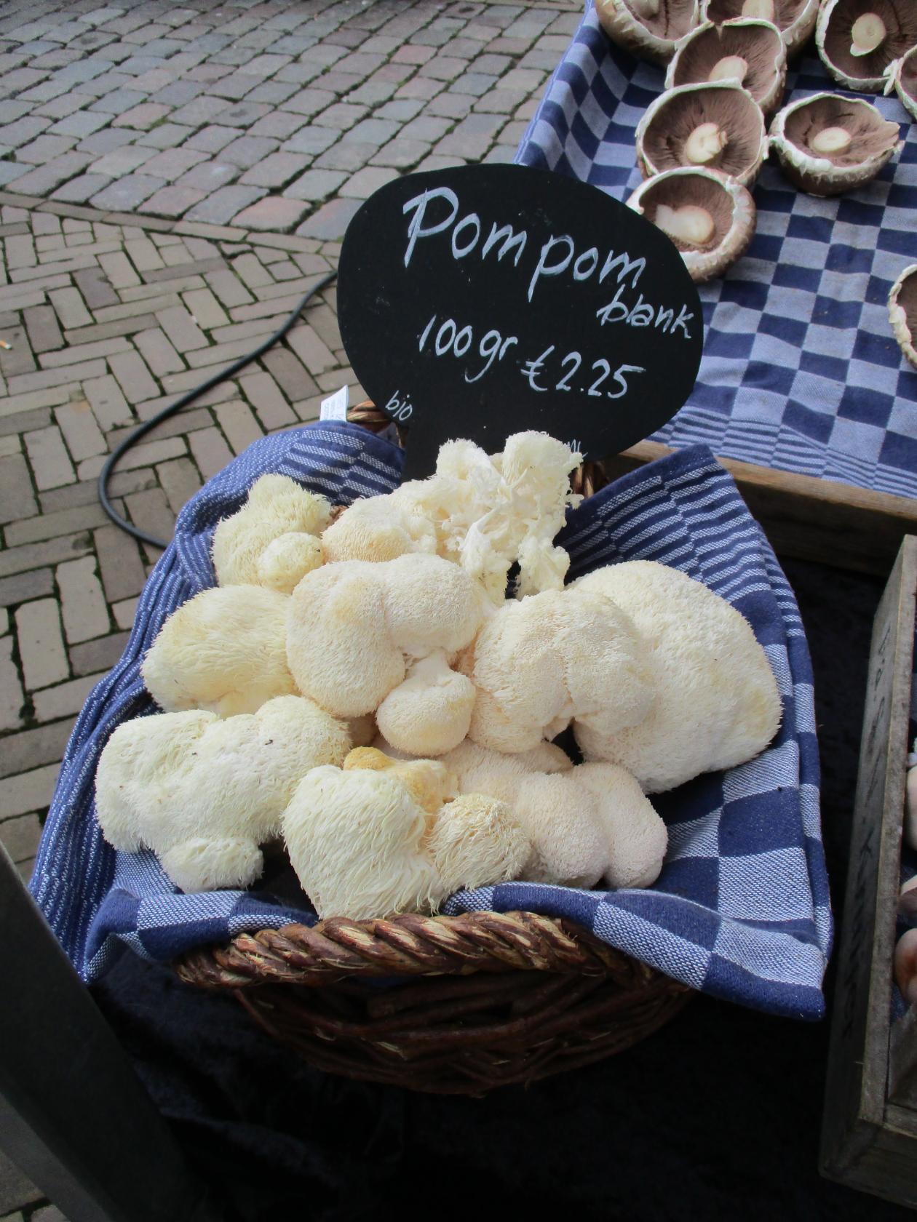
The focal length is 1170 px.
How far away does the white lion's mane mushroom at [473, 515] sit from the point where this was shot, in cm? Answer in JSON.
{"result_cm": 73.0}
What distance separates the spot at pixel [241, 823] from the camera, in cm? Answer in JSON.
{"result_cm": 60.5}
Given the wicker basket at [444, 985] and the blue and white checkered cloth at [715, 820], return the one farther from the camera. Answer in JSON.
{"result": "blue and white checkered cloth"}
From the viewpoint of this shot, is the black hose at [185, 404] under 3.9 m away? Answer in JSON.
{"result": true}
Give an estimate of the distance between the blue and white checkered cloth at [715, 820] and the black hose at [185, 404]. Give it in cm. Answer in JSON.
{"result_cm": 117.2}
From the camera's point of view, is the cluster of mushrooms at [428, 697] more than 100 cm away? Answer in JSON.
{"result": false}
